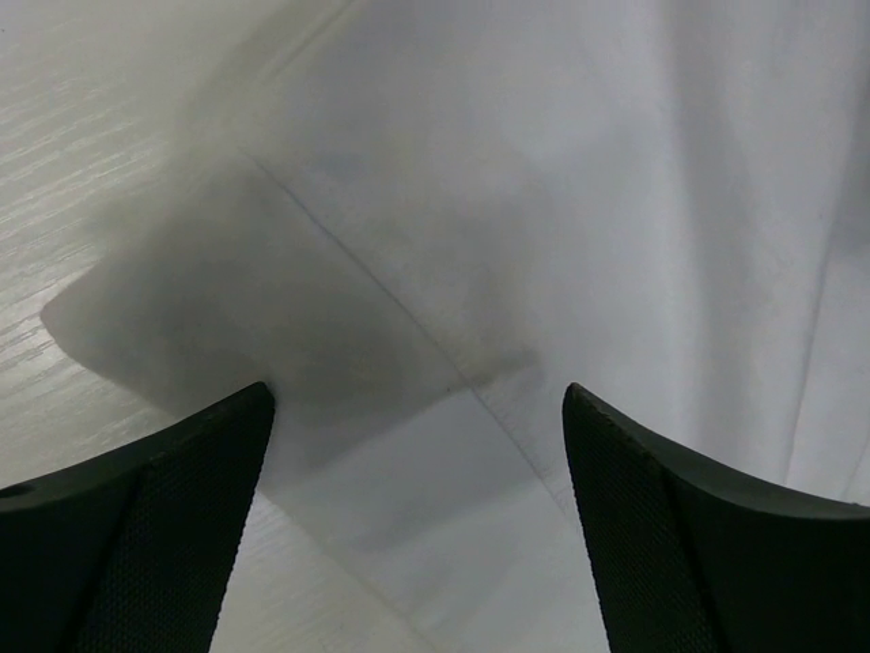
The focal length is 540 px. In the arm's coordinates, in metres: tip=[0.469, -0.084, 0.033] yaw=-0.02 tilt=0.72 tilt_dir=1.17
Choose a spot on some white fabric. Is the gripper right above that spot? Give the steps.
White fabric: pixel (460, 210)
Spot straight below the gripper: (398, 373)
Gap right in the image ≈ 0.019 m
Gap up in the image ≈ 0.049 m
Image right, in the arm's axes = (cos(yaw), sin(yaw)) = (cos(-0.02), sin(-0.02)) = (1.000, -0.020)
Image up, in the arm's axes = (-sin(yaw), cos(yaw)) = (0.020, 1.000)
Move = gap right * image right + gap up * image up = 0.019 * (1.000, -0.020) + 0.049 * (0.020, 1.000) = (0.020, 0.049) m
New position = tip + move = (0.469, -0.084) + (0.020, 0.049) = (0.489, -0.035) m
Length of the move = sqrt(0.020^2 + 0.049^2) = 0.053 m
Lined up (within 0.02 m)? 0.053 >= 0.02, so no
